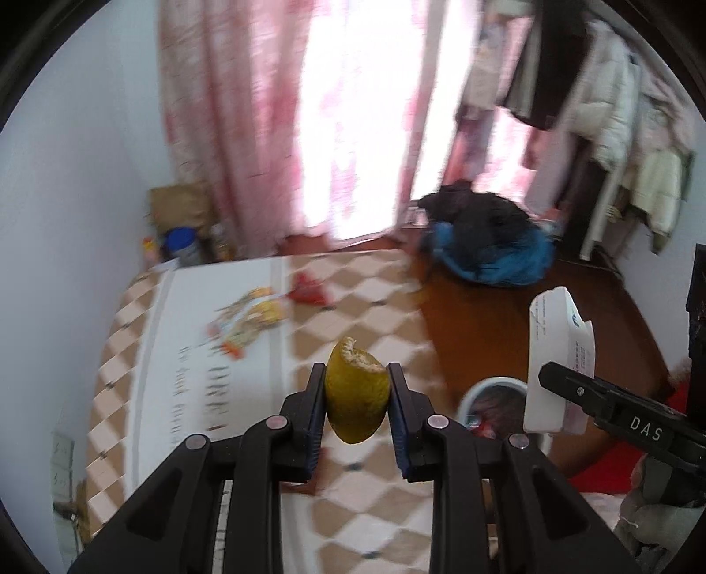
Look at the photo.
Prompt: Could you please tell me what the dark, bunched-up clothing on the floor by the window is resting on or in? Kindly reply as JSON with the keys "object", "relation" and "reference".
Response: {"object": "dark bunched-up clothing", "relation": "in or on", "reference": "blue bag-like item"}

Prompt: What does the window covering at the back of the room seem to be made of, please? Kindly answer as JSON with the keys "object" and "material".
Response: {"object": "window covering", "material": "fabric"}

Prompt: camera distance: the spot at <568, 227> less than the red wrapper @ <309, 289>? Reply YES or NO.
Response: NO

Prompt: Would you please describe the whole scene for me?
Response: A room with pale walls is seen through a wide-angle lens, with a table in the middle and a bright curtained window behind it. Two black grippers reach into view, each holding something, and a few small items lie scattered on the tabletop. Clothes hang on the right above a brown floor.

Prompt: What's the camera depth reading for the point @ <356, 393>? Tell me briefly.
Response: Somewhere near 9.4 centimeters.

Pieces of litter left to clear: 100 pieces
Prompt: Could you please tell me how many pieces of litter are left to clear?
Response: There are 100 pieces of litter left to clear.

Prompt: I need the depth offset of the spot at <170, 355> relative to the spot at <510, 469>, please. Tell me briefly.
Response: The spot at <170, 355> is 29.0 centimeters farther back.

